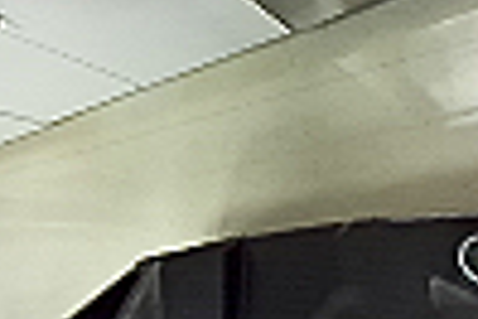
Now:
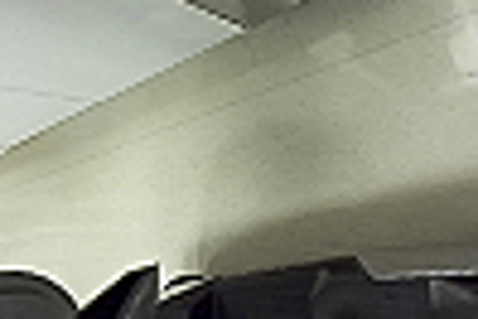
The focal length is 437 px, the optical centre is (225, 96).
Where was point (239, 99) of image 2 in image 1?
[273, 95]
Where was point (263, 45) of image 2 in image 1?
[300, 51]
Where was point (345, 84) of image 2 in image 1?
[371, 88]
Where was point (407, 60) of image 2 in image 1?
[429, 71]
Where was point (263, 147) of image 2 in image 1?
[291, 138]
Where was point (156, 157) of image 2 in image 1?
[189, 142]
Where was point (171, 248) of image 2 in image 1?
[193, 224]
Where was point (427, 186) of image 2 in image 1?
[436, 179]
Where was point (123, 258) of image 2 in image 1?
[141, 236]
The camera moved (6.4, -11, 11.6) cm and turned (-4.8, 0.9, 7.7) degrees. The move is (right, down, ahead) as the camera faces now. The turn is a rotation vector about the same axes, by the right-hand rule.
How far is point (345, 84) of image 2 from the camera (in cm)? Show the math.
Same point in image 1: (371, 88)
Lens distortion: small
With the camera's turn undone = (371, 88) rotated by (4.8, -0.9, -7.7) degrees = (360, 32)
Shift in y = 32 - 84 = -52 px
Pixels from centre = 32 - 96 = -64 px
Depth = (focal length * move down - pixels from centre * move ahead) / shift = (437 * (-11) - (-64) * 11.6) / (-52) = (-4807 - (-742.4)) / (-52) = -4064.6 / (-52) = 78.2 cm
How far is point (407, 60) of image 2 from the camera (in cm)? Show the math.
Same point in image 1: (429, 71)
Lens distortion: small
With the camera's turn undone = (429, 71) rotated by (4.8, -0.9, -7.7) degrees = (415, 8)
Shift in y = 8 - 60 = -52 px
Pixels from centre = 8 - 96 = -88 px
Depth = (focal length * move down - pixels from centre * move ahead) / shift = (437 * (-11) - (-88) * 11.6) / (-52) = (-4807 - (-1020.8)) / (-52) = -3786.2 / (-52) = 72.8 cm
